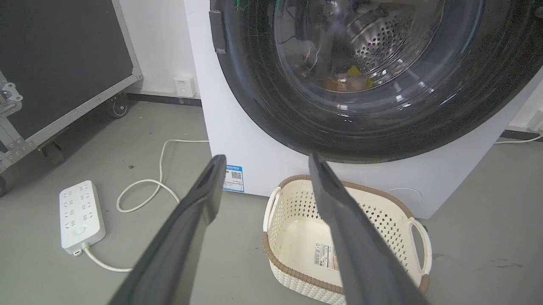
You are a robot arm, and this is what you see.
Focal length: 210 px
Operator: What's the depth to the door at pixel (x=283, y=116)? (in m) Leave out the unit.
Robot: 0.406
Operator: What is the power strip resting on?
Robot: The grey floor
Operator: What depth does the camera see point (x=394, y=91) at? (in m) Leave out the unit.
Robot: 0.397
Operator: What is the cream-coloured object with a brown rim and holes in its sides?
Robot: A laundry basket
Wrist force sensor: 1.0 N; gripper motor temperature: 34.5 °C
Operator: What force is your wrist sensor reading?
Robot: My wrist force sensor is reading 1.0 N.
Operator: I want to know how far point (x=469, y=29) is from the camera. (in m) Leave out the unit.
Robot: 0.303
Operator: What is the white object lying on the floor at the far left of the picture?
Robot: It is a power strip with several sockets.
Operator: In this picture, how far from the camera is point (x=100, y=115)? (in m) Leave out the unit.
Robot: 1.071
